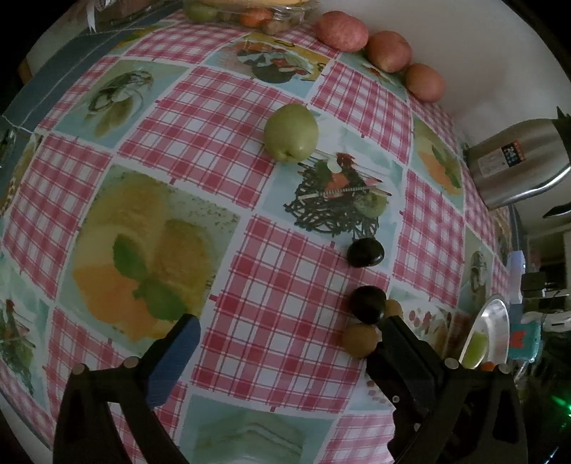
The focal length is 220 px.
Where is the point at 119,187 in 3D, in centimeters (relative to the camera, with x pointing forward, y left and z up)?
(11.8, 12.3, 4.6)

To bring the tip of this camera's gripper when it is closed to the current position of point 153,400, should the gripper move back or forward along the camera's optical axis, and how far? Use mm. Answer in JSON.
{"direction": "back", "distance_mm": 76}

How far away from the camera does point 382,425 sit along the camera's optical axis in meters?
0.152

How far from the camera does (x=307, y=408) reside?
0.135 m

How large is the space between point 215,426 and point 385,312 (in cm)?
15.0

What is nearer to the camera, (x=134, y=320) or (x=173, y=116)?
(x=134, y=320)

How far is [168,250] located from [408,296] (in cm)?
19.8

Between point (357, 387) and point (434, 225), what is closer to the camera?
point (357, 387)

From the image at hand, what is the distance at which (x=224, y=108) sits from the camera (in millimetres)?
150

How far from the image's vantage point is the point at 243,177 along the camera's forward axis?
148 mm

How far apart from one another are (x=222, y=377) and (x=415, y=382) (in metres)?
0.115

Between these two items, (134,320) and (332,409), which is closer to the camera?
(134,320)

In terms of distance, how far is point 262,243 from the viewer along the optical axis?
14.5cm

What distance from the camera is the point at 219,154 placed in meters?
0.144

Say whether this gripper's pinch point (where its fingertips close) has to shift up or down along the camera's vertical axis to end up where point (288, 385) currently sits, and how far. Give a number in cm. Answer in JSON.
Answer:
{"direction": "down", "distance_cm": 6.0}

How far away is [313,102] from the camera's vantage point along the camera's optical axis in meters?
0.177

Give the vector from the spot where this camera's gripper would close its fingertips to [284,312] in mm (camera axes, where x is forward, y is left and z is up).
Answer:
(12, 3, -6)

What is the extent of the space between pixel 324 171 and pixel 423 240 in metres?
0.122

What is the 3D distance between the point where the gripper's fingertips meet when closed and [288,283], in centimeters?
2.1

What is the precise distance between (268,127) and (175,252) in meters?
0.103

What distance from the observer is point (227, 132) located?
14.9 cm

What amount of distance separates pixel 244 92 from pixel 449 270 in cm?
28.2

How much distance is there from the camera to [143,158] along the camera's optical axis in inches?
4.96

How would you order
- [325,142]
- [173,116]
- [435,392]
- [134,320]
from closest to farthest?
[435,392] < [134,320] < [173,116] < [325,142]

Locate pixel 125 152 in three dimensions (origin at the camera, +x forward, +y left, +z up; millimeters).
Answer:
(121, 127, 77)

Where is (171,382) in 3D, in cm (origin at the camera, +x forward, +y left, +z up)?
(7.0, 4.9, -5.5)

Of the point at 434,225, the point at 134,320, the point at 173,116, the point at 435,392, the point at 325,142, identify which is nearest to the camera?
the point at 435,392
